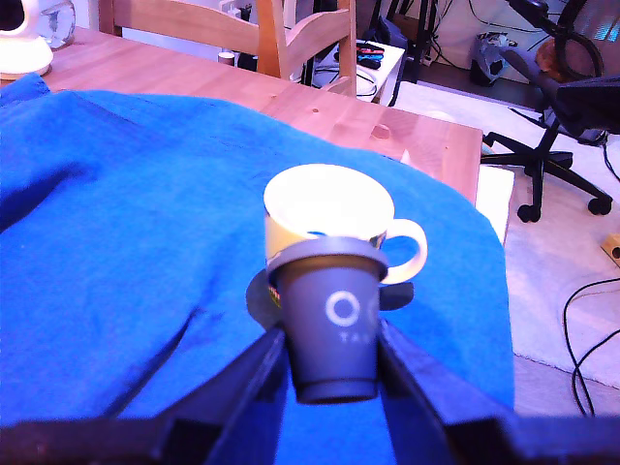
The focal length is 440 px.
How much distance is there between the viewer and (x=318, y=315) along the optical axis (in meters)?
0.110

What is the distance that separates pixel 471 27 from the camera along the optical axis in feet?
9.540

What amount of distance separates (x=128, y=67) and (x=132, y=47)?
0.250 ft

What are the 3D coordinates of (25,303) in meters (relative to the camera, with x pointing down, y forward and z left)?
(0.042, 0.274, 0.179)

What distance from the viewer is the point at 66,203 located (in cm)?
35.2

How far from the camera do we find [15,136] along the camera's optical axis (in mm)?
341

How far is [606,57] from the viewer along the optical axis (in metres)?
1.422

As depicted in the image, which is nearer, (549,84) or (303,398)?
(303,398)

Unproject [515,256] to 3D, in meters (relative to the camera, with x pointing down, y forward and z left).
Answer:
(0.070, 1.537, -0.710)

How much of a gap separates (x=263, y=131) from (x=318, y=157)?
63 mm

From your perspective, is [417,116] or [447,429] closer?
[447,429]

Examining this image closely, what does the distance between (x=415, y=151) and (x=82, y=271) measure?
365 millimetres

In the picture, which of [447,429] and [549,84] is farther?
[549,84]

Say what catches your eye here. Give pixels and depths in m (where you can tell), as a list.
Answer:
- office chair [556, 127]: 1.779 m
- white coffee cup [329, 218]
- dark navy coffee capsule [331, 316]: 0.110 m

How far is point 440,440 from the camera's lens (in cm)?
7.4

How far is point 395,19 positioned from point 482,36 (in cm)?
58.7

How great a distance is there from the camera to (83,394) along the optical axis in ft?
0.717

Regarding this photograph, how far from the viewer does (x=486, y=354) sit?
0.279 m
